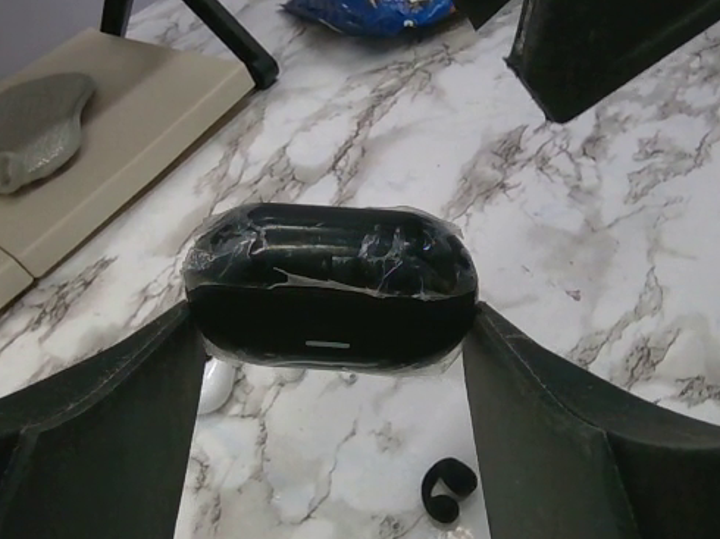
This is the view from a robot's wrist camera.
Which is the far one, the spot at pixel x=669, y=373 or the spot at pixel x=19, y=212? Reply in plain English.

For the spot at pixel x=669, y=373 versus the spot at pixel x=19, y=212, the deeper object is the spot at pixel x=19, y=212.

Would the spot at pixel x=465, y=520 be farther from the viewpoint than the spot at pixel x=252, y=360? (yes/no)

Yes

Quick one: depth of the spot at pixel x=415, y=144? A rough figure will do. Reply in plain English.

Relative to the camera, the spot at pixel x=415, y=144 sits at a depth of 17 in.

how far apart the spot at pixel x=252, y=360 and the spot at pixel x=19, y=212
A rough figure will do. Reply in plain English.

Taking depth into account, the spot at pixel x=252, y=360 and the spot at pixel x=19, y=212 are 14 in apart.

